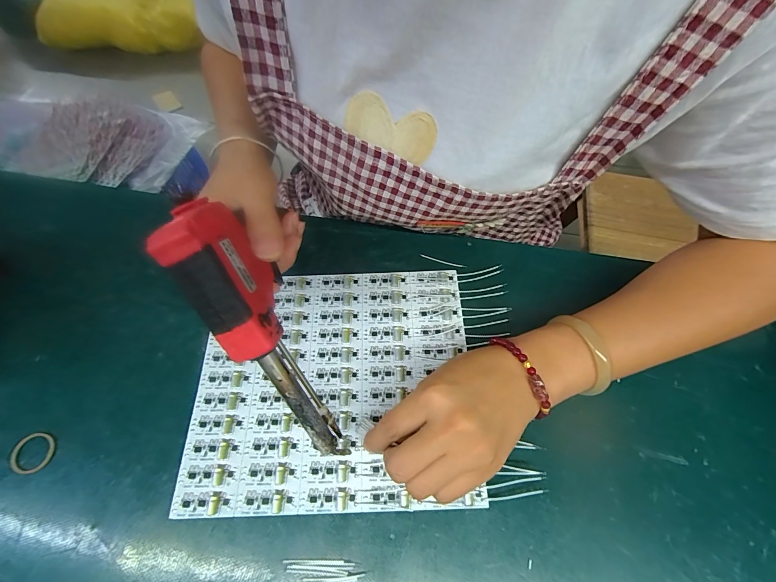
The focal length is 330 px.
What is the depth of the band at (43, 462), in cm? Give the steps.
Endpoints: (9, 453), (55, 453)
Actual span ≈ 3.6 cm
Span in the image = 55 − 9 = 46 px
Distance = focal length × actual span ÷ span in the image = 330 × 3.6 ÷ 46 = 25.8 cm
